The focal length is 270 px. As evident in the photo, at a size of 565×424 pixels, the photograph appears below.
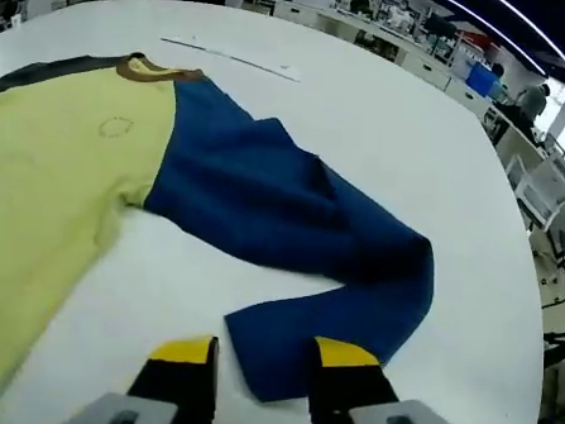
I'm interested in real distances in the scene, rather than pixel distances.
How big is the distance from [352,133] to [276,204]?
16.8cm

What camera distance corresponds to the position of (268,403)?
0.104 metres

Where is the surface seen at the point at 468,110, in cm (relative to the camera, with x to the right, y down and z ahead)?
(64.4, -34.1, 70.3)

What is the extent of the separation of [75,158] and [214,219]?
0.422ft

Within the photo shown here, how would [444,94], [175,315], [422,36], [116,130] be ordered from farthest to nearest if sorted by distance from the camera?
[422,36], [444,94], [116,130], [175,315]

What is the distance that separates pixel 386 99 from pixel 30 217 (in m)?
0.517

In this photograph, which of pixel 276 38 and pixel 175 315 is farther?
pixel 276 38

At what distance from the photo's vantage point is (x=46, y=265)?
106 mm

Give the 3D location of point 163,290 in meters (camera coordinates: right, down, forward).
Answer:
(-0.062, 0.042, 0.127)

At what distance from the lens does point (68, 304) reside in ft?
0.333

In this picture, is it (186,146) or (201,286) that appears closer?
(201,286)

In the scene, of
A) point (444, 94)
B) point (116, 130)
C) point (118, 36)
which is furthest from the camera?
point (444, 94)

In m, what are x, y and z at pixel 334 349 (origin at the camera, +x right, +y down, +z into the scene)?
(0.022, 0.055, 0.095)

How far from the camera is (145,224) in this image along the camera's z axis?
149 millimetres

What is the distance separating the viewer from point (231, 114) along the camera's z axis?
24.1 centimetres

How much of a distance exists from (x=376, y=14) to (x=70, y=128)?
6.096 m

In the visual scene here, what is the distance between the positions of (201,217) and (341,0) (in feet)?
19.988

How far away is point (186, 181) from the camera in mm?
172

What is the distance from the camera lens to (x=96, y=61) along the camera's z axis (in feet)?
0.938

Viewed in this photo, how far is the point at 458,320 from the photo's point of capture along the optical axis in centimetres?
16.2

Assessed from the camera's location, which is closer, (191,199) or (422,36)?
(191,199)

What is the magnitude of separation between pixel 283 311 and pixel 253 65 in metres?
0.371

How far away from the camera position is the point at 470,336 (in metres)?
0.156
